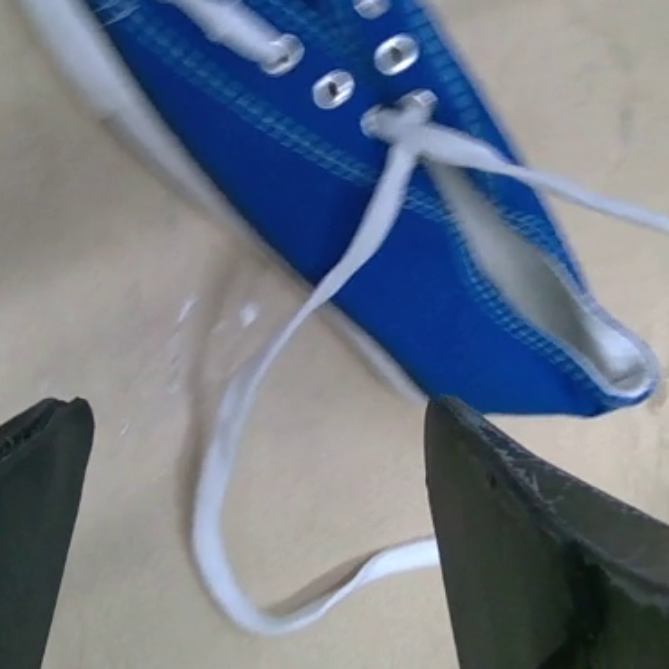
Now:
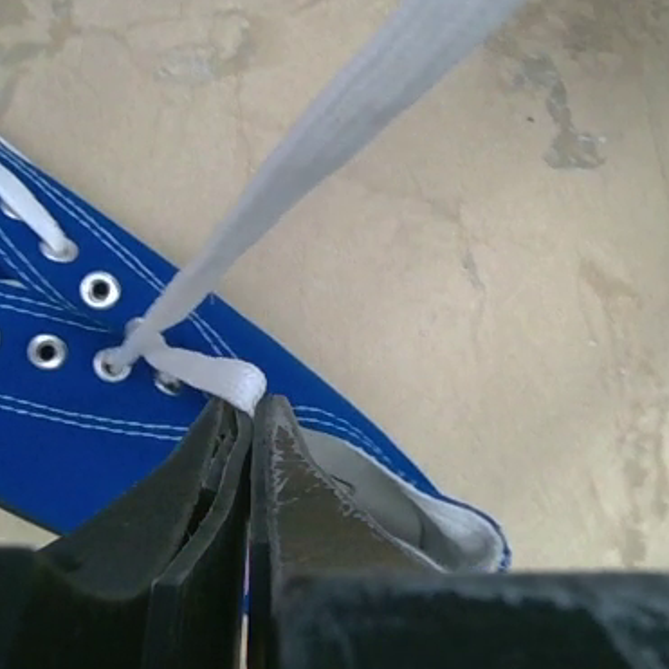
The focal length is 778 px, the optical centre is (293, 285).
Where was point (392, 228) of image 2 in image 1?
[580, 61]
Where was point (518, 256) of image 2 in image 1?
[664, 123]
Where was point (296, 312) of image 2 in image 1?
hidden
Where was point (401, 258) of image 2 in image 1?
[578, 93]
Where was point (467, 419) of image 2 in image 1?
[582, 254]
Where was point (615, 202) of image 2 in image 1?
out of view
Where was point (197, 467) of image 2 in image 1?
on the gripper
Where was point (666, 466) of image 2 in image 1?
out of view
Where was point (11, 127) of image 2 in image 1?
out of view
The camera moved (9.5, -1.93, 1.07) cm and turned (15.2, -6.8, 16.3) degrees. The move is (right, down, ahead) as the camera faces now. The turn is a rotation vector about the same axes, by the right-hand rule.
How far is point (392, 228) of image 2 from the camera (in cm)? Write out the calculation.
In image 1: (580, 61)
Lens distortion: small
Without the rotation = (580, 61) rotated by (-15.2, 6.8, -16.3) degrees = (624, 183)
Parallax in x = 624 - 392 = 232 px
Pixels from centre = 624 - 293 = 331 px
Depth = (focal length * move right - pixels from centre * move ahead) / parallax = (778 * 9.5 - 331 * 1.07) / 232 = (7391 - 354.17) / 232 = 7036.83 / 232 = 30.3 cm
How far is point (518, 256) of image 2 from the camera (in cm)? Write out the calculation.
In image 1: (664, 123)
Lens distortion: small
Without the rotation = (664, 123) rotated by (-15.2, 6.8, -16.3) degrees = (733, 213)
Parallax in x = 733 - 518 = 215 px
Pixels from centre = 733 - 293 = 440 px
Depth = (focal length * move right - pixels from centre * move ahead) / parallax = (778 * 9.5 - 440 * 1.07) / 215 = (7391 - 470.8) / 215 = 6920.2 / 215 = 32.2 cm
